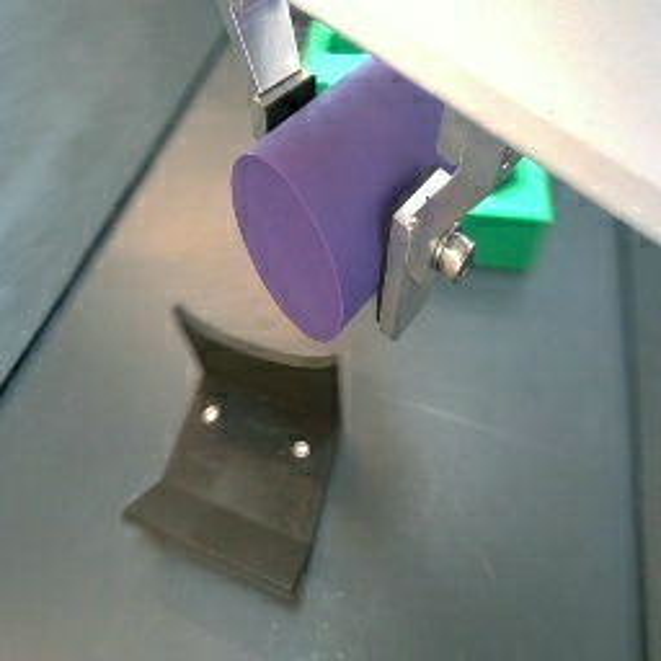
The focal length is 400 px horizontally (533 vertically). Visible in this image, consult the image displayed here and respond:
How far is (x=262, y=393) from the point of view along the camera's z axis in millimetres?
319

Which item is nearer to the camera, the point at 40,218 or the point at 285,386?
the point at 285,386

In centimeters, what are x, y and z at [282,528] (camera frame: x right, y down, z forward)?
(-2.8, 10.3, 27.9)

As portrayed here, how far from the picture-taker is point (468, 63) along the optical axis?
66 millimetres

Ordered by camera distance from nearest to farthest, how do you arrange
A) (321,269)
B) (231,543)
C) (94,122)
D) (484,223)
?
(321,269) < (231,543) < (484,223) < (94,122)

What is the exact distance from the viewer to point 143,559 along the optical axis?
0.927 feet

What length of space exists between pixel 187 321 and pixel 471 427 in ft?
0.714

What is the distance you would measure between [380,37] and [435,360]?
0.274 m

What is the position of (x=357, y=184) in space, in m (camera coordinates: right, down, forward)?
(0.010, -0.031, 0.113)

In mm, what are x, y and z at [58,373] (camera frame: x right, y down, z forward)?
(-234, 28, 352)

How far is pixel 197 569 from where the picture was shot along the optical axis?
0.278 metres

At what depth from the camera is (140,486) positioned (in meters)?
0.305

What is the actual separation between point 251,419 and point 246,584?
0.088 m

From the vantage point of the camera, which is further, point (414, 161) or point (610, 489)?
point (610, 489)

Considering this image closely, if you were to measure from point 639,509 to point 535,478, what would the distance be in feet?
0.215

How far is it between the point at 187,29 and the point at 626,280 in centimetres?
54.6

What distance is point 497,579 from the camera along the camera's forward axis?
26.1cm

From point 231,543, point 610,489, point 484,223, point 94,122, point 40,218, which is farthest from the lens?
point 94,122

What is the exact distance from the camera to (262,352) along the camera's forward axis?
28.0cm

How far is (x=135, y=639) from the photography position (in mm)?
262

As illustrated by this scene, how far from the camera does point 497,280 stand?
0.360 meters

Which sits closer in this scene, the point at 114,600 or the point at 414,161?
the point at 414,161

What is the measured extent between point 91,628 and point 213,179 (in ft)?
1.078
